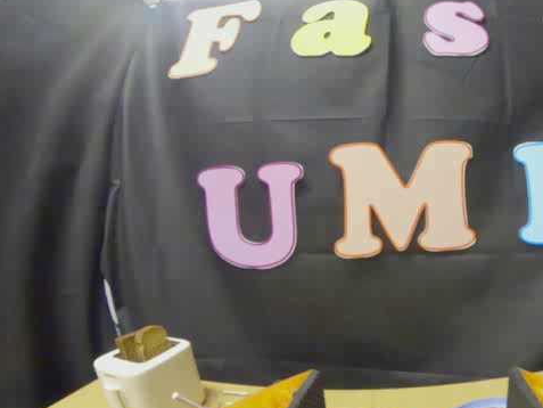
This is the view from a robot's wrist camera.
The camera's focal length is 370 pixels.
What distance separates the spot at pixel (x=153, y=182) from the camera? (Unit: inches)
Roughly 45.4 in.
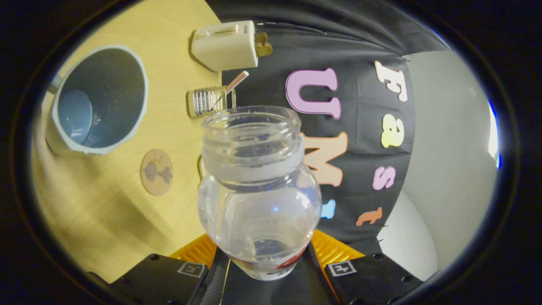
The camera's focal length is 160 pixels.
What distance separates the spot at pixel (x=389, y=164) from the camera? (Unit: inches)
Roughly 36.3 in.
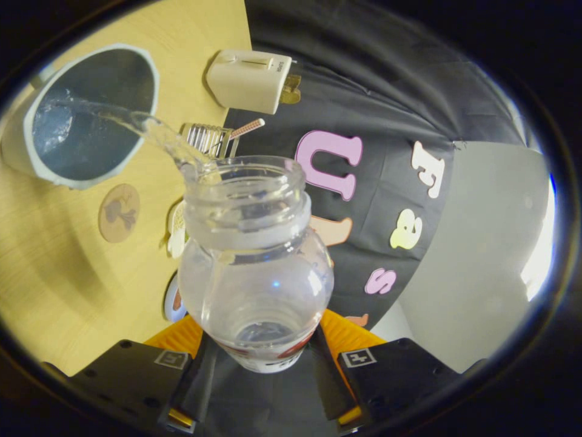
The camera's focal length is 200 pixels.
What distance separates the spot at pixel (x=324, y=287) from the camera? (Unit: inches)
Roughly 3.2 in.
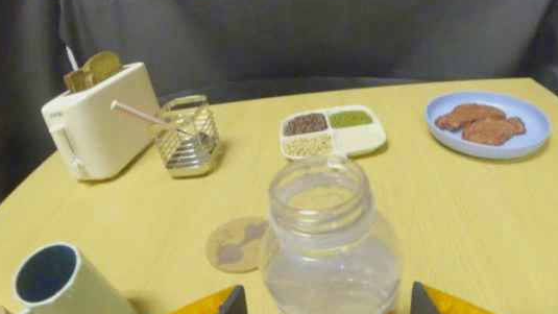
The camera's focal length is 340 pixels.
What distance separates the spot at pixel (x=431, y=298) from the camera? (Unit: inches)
Roughly 4.7 in.
